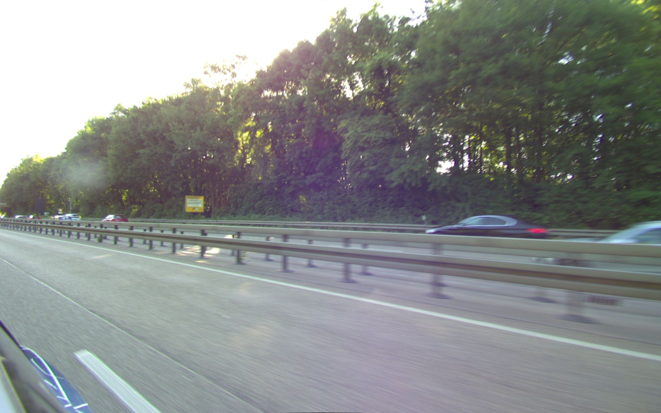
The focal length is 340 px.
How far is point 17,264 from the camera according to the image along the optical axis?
10115 millimetres

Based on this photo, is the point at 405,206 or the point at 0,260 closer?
the point at 0,260

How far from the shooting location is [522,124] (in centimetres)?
1872

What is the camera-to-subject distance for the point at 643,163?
1668cm

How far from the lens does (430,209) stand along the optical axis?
23.7m

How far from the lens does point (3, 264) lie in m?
10.2

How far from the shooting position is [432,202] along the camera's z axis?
23.5m

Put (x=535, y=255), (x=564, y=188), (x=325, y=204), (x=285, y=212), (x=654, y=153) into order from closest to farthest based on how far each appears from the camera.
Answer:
(x=535, y=255), (x=654, y=153), (x=564, y=188), (x=325, y=204), (x=285, y=212)

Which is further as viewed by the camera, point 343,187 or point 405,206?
point 343,187

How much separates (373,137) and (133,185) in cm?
4542

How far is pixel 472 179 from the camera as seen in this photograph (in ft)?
73.9

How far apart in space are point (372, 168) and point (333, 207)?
21.9ft

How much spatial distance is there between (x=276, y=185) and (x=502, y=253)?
97.1 ft

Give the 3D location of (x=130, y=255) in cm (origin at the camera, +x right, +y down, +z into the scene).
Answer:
(-668, 168, 1180)

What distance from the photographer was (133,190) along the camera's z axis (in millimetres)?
55036

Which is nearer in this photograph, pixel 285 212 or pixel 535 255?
pixel 535 255

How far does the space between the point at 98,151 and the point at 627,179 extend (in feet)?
221

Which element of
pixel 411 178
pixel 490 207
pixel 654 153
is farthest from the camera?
pixel 411 178

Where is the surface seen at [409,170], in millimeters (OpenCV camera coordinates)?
(5524, -2190, 22502)

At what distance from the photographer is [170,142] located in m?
41.4

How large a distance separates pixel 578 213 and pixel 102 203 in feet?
253

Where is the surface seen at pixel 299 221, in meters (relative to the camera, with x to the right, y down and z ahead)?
(-2.25, 1.40, 30.10)

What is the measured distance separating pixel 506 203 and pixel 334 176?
14.2 meters
